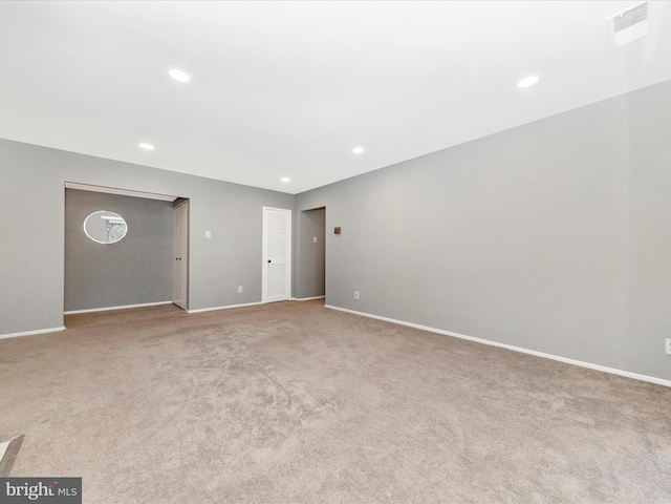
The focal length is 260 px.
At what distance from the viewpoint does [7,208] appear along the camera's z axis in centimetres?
348

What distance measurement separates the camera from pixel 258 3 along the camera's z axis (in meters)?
1.58

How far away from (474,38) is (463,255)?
2404 millimetres

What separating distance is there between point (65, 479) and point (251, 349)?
186cm

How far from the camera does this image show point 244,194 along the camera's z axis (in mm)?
5660

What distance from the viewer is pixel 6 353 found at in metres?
2.95

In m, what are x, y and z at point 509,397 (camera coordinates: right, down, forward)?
(1.39, 1.17, 2.12)

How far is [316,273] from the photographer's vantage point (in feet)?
22.1

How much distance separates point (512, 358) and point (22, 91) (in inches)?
216

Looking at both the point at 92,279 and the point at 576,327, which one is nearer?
the point at 576,327

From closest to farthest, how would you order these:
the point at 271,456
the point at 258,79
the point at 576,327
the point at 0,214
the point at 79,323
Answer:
the point at 271,456, the point at 258,79, the point at 576,327, the point at 0,214, the point at 79,323

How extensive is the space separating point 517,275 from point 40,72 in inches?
195

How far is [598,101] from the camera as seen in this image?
101 inches

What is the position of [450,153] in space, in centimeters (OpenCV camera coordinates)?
(160, -136, 367)

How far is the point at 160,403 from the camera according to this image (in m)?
2.00

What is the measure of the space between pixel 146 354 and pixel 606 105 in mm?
5396

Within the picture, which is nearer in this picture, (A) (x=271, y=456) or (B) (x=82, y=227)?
(A) (x=271, y=456)

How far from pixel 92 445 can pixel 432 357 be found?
9.34 ft

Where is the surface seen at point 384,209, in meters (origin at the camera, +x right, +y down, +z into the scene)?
(0.84, -0.73, 4.52)

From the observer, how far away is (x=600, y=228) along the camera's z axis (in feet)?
8.40

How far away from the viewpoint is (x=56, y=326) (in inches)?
150

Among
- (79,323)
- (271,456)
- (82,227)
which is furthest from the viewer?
(82,227)

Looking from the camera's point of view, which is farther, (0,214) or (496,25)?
(0,214)
